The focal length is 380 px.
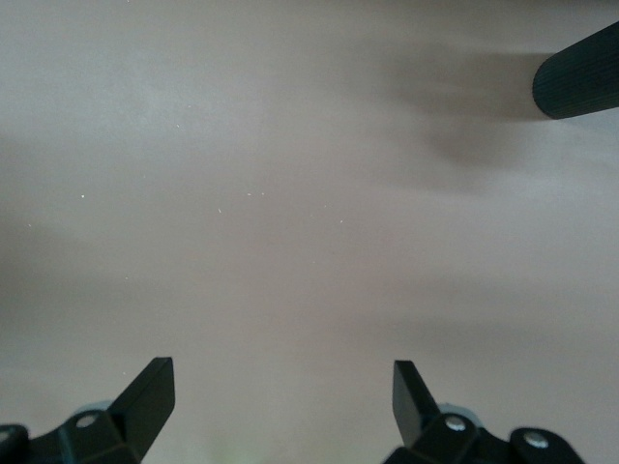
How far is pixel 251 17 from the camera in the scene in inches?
21.43

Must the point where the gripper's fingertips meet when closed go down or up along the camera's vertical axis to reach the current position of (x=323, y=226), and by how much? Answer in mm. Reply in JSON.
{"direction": "up", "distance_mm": 71}

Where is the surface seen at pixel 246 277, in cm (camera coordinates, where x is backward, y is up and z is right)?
(-61.0, -7.2, -10.7)

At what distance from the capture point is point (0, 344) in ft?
2.078

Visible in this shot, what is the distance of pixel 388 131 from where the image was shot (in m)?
0.569

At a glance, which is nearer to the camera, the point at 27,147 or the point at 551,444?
the point at 551,444

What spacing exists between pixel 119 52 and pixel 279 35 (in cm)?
24.1

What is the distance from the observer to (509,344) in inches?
24.51

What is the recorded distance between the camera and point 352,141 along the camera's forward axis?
0.572m

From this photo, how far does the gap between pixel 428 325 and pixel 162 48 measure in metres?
0.600

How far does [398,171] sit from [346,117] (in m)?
0.115

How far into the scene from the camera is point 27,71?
0.560m

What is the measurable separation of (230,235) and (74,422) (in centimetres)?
49.7

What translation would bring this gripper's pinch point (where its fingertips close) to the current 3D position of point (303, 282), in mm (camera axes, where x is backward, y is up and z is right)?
(-446, -20, -3)

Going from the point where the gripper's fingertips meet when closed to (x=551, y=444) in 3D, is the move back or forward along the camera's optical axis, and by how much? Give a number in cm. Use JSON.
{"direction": "back", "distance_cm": 7.1}

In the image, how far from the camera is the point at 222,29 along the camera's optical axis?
0.547m

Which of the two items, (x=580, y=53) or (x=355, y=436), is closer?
(x=580, y=53)

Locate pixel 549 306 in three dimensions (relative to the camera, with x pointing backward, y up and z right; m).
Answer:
(-0.611, -0.121, 0.392)

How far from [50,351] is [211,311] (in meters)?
0.290

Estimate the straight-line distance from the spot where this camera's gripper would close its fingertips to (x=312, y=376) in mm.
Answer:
508

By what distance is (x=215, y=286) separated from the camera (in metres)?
0.613

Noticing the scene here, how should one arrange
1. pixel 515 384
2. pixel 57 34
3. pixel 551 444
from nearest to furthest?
pixel 551 444 < pixel 57 34 < pixel 515 384

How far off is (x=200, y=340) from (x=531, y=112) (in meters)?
0.638

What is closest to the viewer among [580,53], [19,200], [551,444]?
[551,444]

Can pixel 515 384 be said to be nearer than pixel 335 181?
No

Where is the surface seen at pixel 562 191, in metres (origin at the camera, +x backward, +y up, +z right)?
(-0.581, 0.065, 0.392)

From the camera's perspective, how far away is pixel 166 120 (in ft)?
1.871
